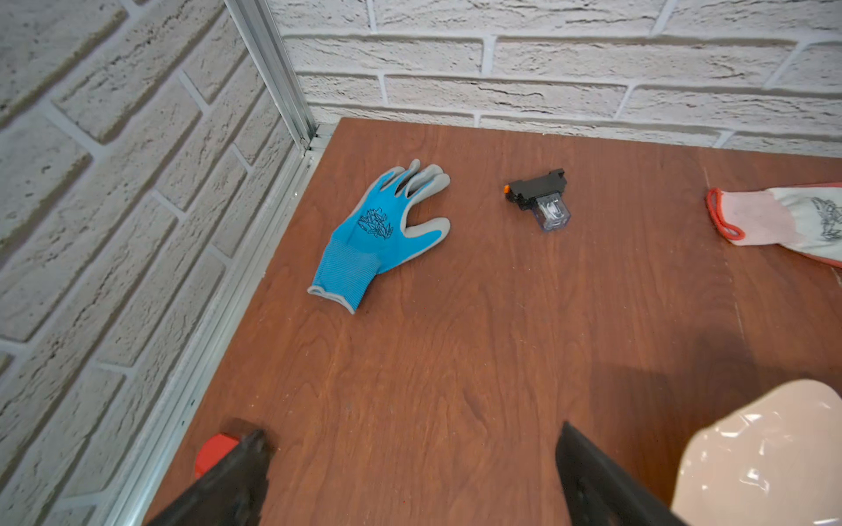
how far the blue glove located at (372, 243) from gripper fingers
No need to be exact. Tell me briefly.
Roughly 28 centimeters.
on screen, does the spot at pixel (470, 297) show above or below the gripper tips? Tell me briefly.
In the image, the spot at pixel (470, 297) is above the gripper tips.
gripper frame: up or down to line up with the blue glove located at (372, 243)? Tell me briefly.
You'd move down.
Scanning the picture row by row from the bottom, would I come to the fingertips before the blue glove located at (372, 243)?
Yes.
